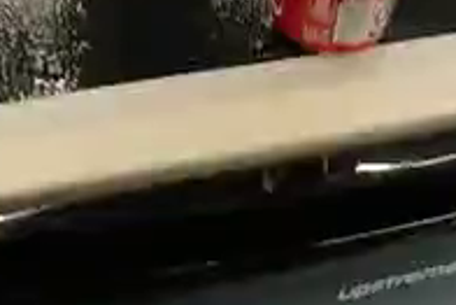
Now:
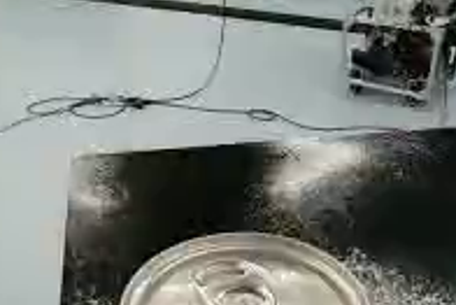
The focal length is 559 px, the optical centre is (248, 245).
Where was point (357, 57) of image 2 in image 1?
out of view
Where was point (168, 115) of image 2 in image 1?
out of view
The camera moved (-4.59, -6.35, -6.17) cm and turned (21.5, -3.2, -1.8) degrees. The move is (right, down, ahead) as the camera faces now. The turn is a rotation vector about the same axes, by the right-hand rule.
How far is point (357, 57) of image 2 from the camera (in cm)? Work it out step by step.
In image 1: out of view, so can't triangulate
Depth ≈ 308.9 cm
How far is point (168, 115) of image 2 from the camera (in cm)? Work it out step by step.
In image 1: out of view, so can't triangulate
Depth ≈ 270.0 cm
